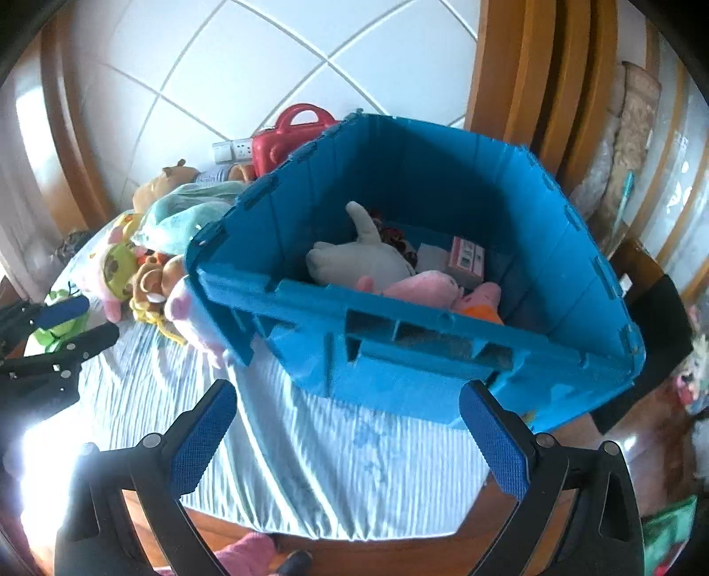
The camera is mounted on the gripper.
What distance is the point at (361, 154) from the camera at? 0.543 meters
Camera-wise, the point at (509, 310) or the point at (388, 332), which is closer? The point at (388, 332)
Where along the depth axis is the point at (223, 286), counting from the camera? 0.190 meters
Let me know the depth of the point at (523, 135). 0.576 meters
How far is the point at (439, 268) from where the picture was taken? 0.605 meters
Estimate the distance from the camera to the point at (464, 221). 0.649 meters
